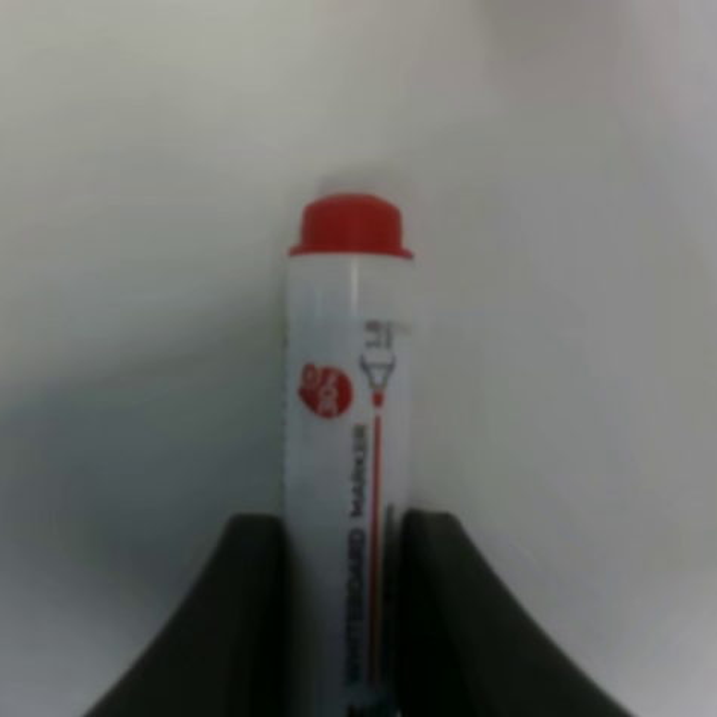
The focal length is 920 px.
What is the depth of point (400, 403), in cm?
10.9
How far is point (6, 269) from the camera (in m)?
0.119
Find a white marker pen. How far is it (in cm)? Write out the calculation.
Pixel: (342, 429)
Edges: (285, 454), (408, 456)
Size in the image = sqrt((408 - 285)^2 + (456 - 454)^2) = 123 px
Physical size: about 1.5 cm
Depth = focal length * physical size / size in the image = 920 * 1.5 / 123 = 11.2 cm
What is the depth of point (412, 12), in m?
0.124
